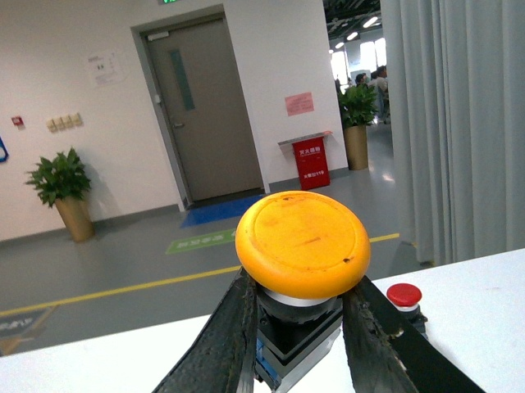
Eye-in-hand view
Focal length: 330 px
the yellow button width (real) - 3.6 cm
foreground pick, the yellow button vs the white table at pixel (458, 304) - The yellow button
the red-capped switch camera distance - 37.0 cm
